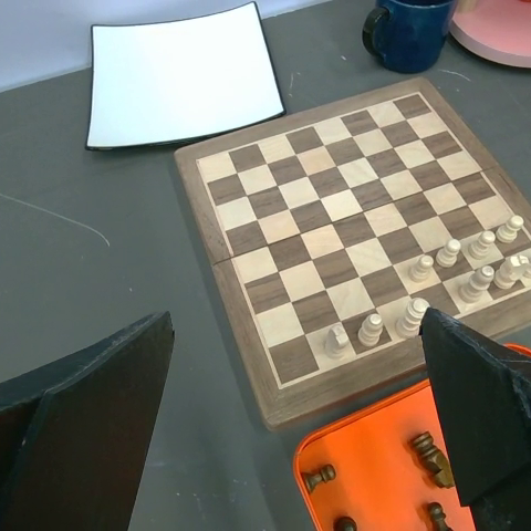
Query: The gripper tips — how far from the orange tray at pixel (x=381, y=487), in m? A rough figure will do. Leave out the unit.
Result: 0.22
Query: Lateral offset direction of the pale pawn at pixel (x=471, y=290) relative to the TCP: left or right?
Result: right
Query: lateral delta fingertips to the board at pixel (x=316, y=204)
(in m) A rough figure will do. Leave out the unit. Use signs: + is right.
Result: +0.02
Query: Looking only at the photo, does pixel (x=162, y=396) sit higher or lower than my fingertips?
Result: lower
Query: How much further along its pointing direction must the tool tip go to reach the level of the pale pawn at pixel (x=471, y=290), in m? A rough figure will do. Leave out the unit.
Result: 0.12
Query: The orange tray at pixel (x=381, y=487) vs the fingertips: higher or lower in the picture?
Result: lower
